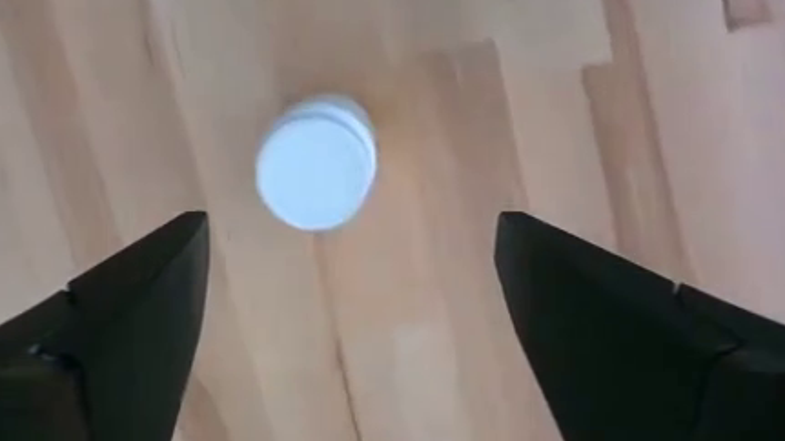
- The round white cap, left or right of the fingertips, and how much? I need it in centimeters.
= left by 0.9
- What forward advance puts the fingertips level with the round white cap? I need it in centimeters. Leave out the unit.
= 7.5
